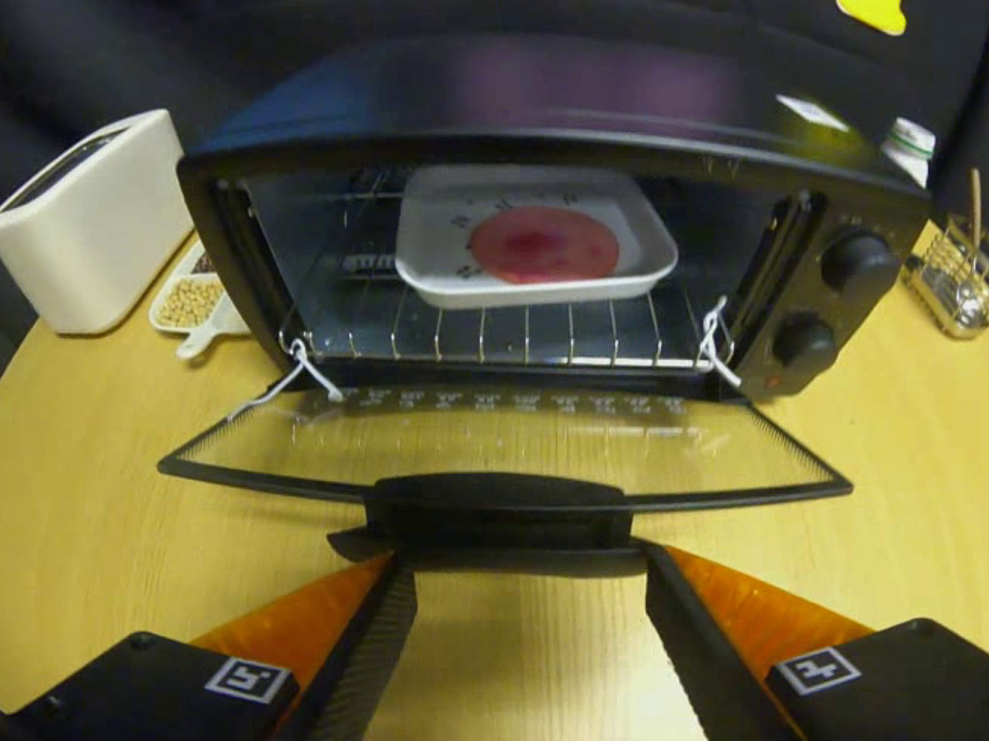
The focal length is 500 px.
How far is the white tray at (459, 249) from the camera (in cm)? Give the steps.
Actual size: about 16.3 cm
Edge pixels: (397, 238), (672, 238)
Size in pixels = 672 - 397 = 275 px
Distance from the camera = focal length * actual size / size in pixels = 500 * 16.3 / 275 = 29.6 cm
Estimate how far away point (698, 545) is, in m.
0.24
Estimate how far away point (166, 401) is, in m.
0.28
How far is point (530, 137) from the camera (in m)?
0.15
